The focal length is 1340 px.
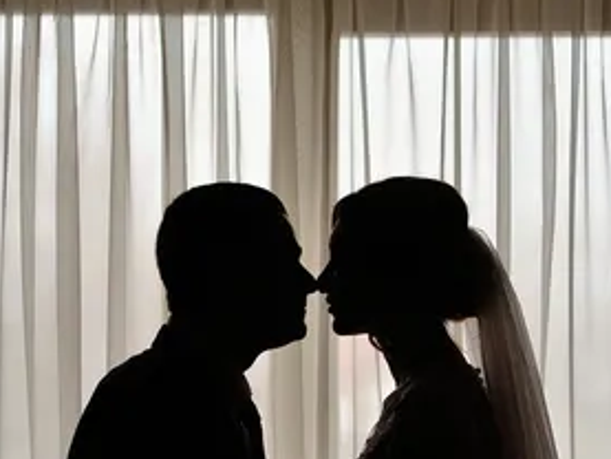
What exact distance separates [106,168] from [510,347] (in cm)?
102

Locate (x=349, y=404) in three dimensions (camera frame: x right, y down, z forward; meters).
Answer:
(0.09, 0.35, 2.66)

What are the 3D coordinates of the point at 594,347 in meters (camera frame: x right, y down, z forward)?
(0.58, 0.24, 2.71)

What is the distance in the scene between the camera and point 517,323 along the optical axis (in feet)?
6.82

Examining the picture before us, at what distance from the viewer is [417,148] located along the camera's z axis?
2715 mm

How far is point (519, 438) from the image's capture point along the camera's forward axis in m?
2.04

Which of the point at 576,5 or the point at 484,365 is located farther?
the point at 576,5

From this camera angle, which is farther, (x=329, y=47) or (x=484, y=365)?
(x=329, y=47)

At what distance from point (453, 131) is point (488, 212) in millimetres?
178

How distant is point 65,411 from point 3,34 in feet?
2.57

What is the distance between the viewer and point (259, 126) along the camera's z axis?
2.73 meters

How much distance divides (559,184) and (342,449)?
69 centimetres

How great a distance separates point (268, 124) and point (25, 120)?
0.49 meters

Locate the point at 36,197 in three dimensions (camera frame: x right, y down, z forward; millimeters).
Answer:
(-544, -65, 2702)

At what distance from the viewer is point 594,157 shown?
9.02 feet

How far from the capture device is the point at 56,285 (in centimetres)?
268

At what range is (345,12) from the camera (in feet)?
9.01

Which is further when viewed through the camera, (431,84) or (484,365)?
(431,84)

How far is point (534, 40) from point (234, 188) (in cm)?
99

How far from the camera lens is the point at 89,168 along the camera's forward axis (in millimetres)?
2713

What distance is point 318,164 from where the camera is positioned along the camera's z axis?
2.70 metres
